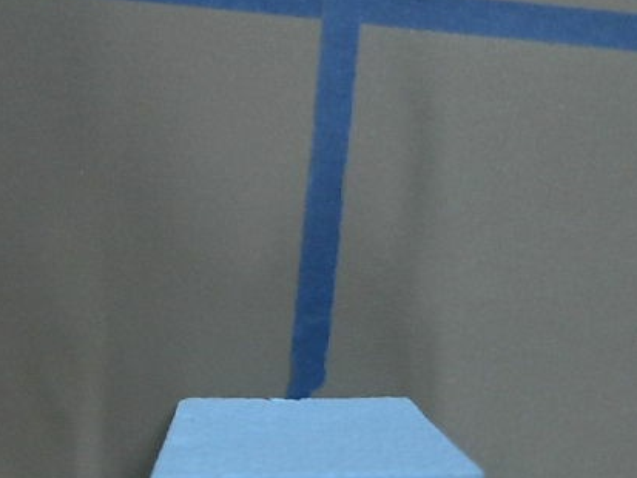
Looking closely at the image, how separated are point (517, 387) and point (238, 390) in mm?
74

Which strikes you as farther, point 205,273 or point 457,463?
point 205,273

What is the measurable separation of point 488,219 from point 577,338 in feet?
0.130

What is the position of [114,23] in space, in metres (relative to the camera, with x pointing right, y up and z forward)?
(-0.052, 0.055, 0.181)

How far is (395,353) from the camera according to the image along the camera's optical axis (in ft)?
0.623

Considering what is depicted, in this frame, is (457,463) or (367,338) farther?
(367,338)

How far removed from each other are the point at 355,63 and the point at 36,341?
11.0 cm

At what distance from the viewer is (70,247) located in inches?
7.09

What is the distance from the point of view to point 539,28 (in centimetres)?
19.3

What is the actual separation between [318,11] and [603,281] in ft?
0.339

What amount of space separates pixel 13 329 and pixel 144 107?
66mm

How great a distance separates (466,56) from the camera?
191 millimetres

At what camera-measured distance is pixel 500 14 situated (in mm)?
192

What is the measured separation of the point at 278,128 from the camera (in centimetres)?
18.6

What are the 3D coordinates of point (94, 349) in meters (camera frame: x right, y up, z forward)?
(-0.058, -0.029, 0.181)

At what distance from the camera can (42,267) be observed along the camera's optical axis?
17.9 centimetres

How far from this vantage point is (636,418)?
197 mm

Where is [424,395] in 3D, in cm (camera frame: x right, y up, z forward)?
(2.8, -4.1, 19.1)

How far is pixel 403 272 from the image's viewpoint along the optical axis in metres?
0.190

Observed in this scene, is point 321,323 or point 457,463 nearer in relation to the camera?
point 457,463

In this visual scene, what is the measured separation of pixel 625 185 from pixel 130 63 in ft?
0.439
